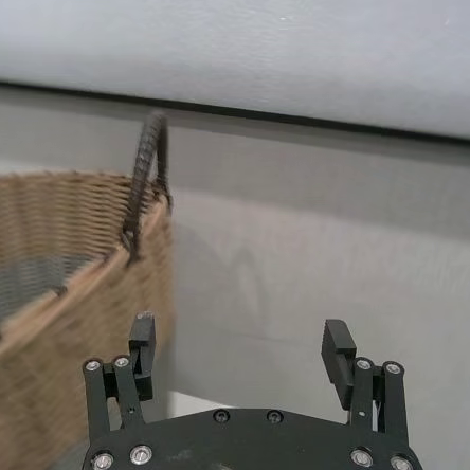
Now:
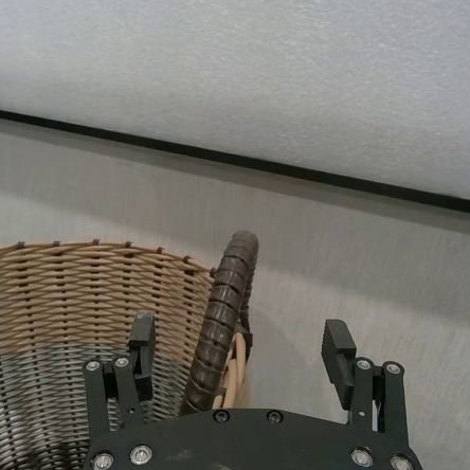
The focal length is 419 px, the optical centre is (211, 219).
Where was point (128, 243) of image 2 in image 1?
[75, 172]
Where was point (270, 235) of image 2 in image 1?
[188, 163]
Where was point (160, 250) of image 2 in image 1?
[101, 174]
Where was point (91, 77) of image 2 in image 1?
[36, 44]
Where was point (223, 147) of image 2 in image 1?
[146, 94]
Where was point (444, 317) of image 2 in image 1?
[316, 212]
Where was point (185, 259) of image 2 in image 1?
[122, 176]
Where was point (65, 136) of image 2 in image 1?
[15, 96]
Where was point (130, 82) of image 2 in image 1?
[69, 46]
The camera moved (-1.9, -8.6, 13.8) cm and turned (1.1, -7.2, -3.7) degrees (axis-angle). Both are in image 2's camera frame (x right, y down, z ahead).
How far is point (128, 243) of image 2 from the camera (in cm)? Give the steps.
In image 1: (75, 172)
Lens distortion: small
Corrected for the turn = (75, 172) rotated by (-1.1, 7.2, 3.7) degrees = (134, 175)
Parallax in y = 175 - 243 = -68 px
Pixels from centre = 175 - 219 = -44 px
Depth = (focal length * move down - pixels from centre * move ahead) / parallax = (419 * (-8.6) - (-44) * 13.8) / (-68) = (-3603.4 - (-607.2)) / (-68) = -2996.2 / (-68) = 44.1 cm
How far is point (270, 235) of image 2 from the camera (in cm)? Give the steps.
In image 1: (188, 163)
Lens distortion: small
Corrected for the turn = (188, 163) rotated by (-1.1, 7.2, 3.7) degrees = (244, 171)
Parallax in y = 171 - 235 = -64 px
Pixels from centre = 171 - 219 = -48 px
Depth = (focal length * move down - pixels from centre * move ahead) / parallax = (419 * (-8.6) - (-48) * 13.8) / (-64) = (-3603.4 - (-662.4)) / (-64) = -2941 / (-64) = 46.0 cm
